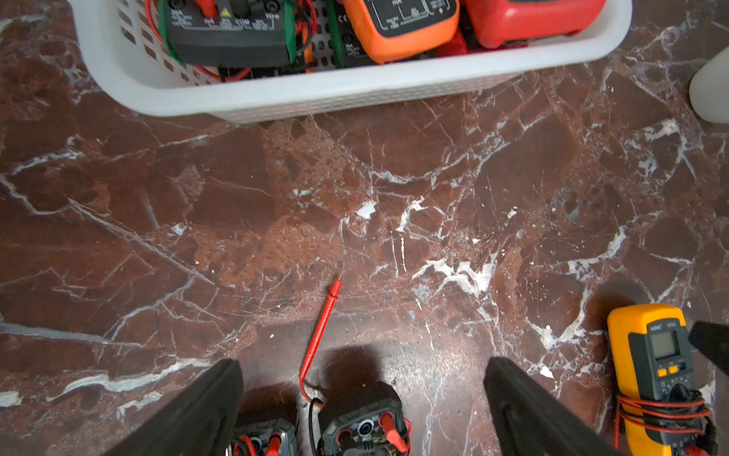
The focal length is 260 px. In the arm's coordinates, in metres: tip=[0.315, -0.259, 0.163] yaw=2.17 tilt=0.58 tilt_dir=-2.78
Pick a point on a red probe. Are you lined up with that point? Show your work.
Red probe: at (332, 296)
Spot straight below the gripper: (338, 300)
Gap right in the picture ≈ -0.006 m
Gap up in the picture ≈ 0.004 m
Picture right, in the arm's axes = (cos(yaw), sin(yaw)) = (cos(2.17), sin(2.17)) = (-0.564, 0.826)
Picture up, in the arm's axes = (-sin(yaw), cos(yaw)) = (-0.826, -0.564)
Move = gap right × picture right + gap up × picture up = -0.006 × (-0.564, 0.826) + 0.004 × (-0.826, -0.564) = (0.000, -0.007) m
Goal = tip + move = (0.315, -0.259) + (0.000, -0.007) = (0.315, -0.266) m
Length of the move = √(0.000² + (-0.007)²) = 0.007 m
Lined up (within 0.02 m)? 0.007 < 0.02, so yes
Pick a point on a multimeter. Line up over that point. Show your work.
Multimeter: at (401, 29)
Spot straight below the gripper: (338, 300)
Gap right in the picture ≈ 0.037 m
Gap up in the picture ≈ 0.188 m
Picture right, in the arm's axes = (cos(yaw), sin(yaw)) = (cos(2.17), sin(2.17)) = (-0.564, 0.826)
Picture up, in the arm's axes = (-sin(yaw), cos(yaw)) = (-0.826, -0.564)
Move = gap right × picture right + gap up × picture up = 0.037 × (-0.564, 0.826) + 0.188 × (-0.826, -0.564) = (-0.176, -0.075) m
Goal = tip + move = (0.315, -0.259) + (-0.176, -0.075) = (0.139, -0.334) m
Length of the move = √((-0.176)² + (-0.075)²) = 0.191 m
Lined up before the move (within 0.02 m)? 0.191 ≥ 0.02, so no
